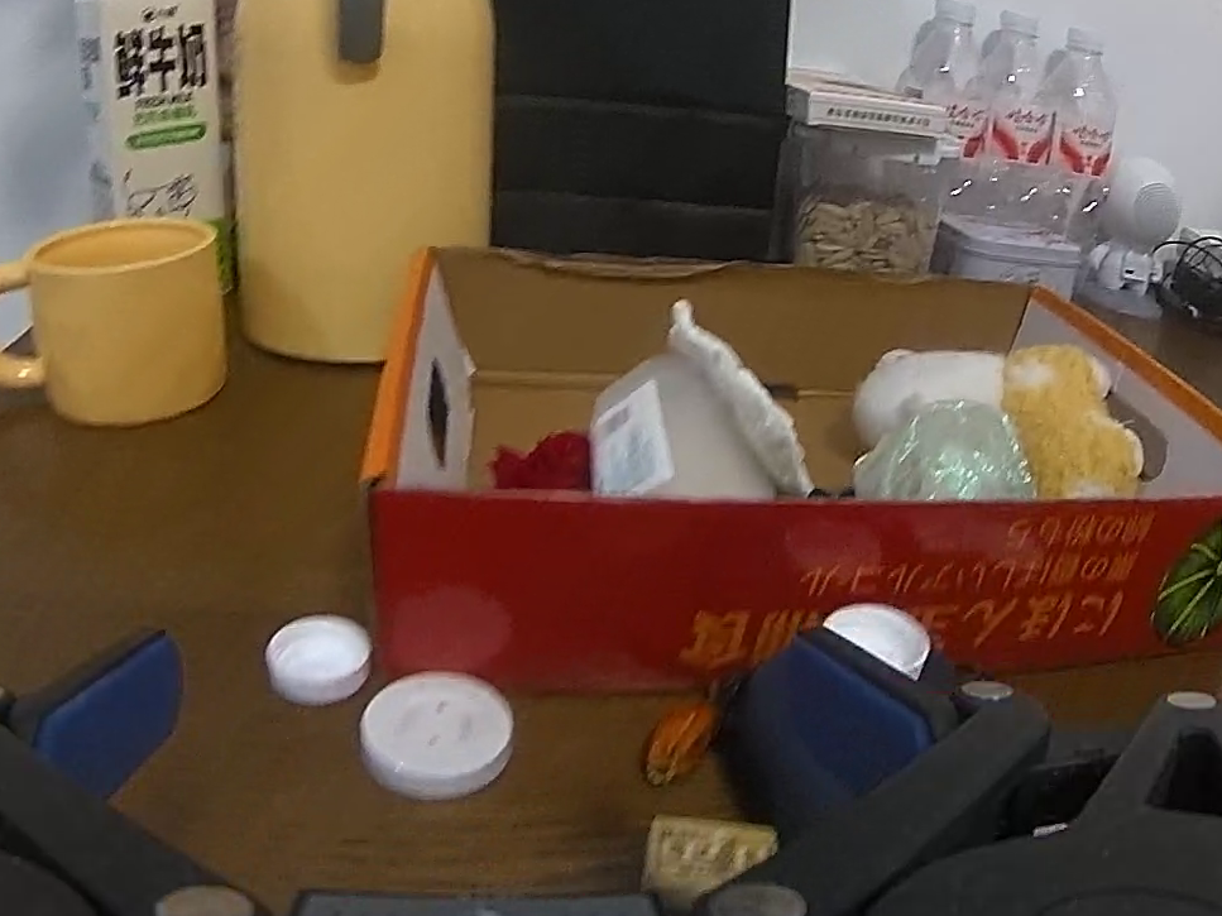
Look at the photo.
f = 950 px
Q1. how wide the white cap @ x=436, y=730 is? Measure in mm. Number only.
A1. 40

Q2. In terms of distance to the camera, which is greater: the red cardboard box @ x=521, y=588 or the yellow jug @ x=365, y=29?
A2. yellow jug

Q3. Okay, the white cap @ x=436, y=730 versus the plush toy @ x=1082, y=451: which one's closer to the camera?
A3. white cap

